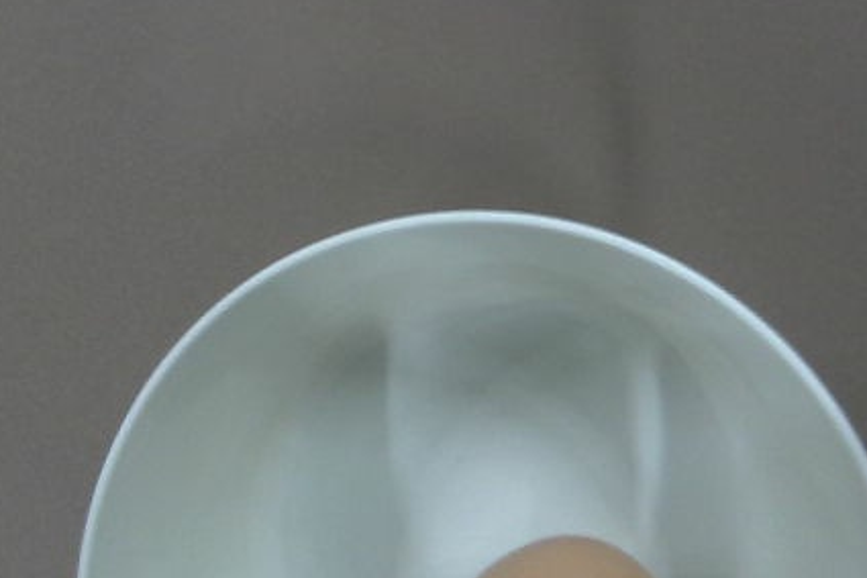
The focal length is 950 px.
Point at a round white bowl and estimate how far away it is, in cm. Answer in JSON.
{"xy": [437, 391], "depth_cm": 17.7}
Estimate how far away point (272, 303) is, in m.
0.164
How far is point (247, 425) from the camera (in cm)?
17.1
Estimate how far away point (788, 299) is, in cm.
17.8
